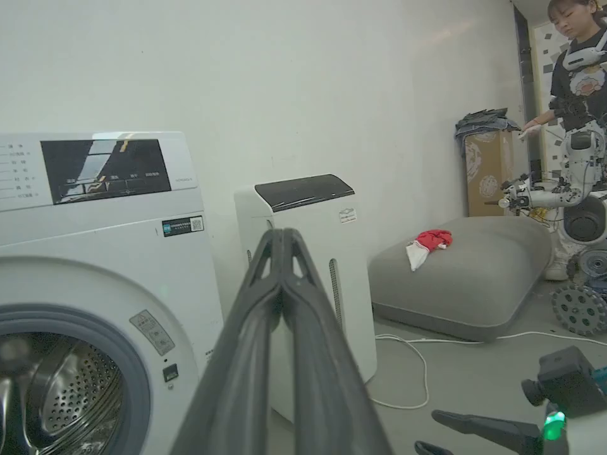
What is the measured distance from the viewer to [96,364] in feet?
1.45

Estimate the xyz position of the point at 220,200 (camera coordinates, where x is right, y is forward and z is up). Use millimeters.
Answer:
(-294, 1077, 97)

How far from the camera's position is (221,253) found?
1071 millimetres

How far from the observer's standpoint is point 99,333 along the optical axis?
0.41 metres

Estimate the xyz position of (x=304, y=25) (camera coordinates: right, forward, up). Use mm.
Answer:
(3, 1282, 862)

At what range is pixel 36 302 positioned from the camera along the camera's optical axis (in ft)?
1.20

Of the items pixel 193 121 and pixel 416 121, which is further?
pixel 416 121

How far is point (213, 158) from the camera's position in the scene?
3.451ft

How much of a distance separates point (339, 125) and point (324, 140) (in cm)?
12.4

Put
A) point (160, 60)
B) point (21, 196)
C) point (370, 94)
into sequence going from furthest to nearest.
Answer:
1. point (370, 94)
2. point (160, 60)
3. point (21, 196)

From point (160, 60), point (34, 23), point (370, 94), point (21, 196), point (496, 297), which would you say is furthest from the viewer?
point (370, 94)

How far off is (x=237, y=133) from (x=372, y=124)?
0.77 meters

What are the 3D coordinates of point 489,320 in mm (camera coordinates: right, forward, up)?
(680, 1160, -342)

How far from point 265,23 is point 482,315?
1.38 meters

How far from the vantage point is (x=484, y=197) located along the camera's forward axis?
7.015 ft

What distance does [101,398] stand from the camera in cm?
44.5

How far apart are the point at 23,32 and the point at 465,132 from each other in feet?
7.45

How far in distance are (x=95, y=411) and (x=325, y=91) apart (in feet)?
4.39

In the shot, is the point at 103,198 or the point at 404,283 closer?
the point at 103,198

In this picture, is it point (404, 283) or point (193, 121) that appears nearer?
point (193, 121)

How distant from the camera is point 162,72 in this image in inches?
36.69

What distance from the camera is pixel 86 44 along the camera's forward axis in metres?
0.80

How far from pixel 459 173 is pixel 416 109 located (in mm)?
623
